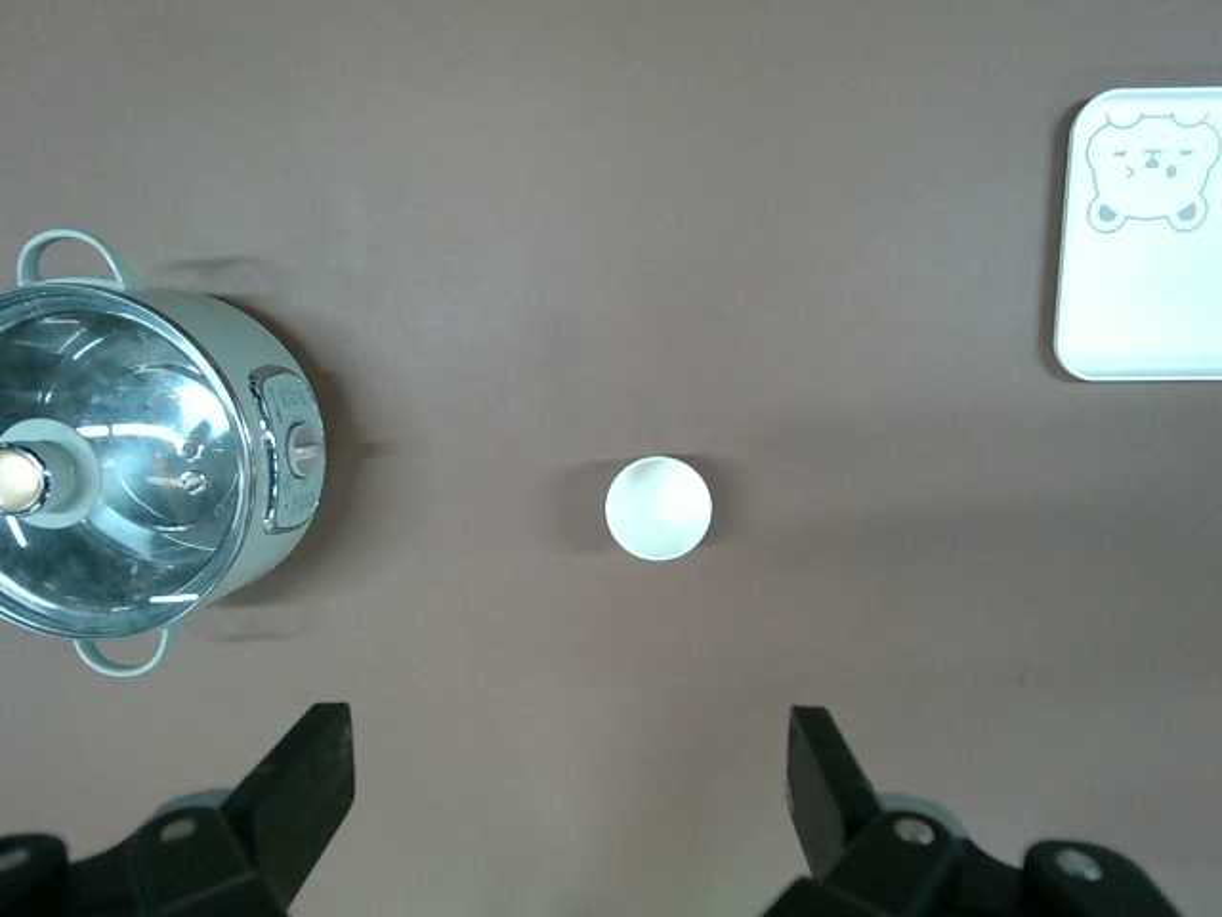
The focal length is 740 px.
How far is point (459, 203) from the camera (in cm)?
59.5
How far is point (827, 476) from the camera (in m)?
0.619
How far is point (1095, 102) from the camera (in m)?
0.567
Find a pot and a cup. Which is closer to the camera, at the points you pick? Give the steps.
Pot: at (163, 447), depth: about 55.2 cm
Cup: at (659, 501), depth: about 61.9 cm
Comparison: 55.2 < 61.9
Closer: pot
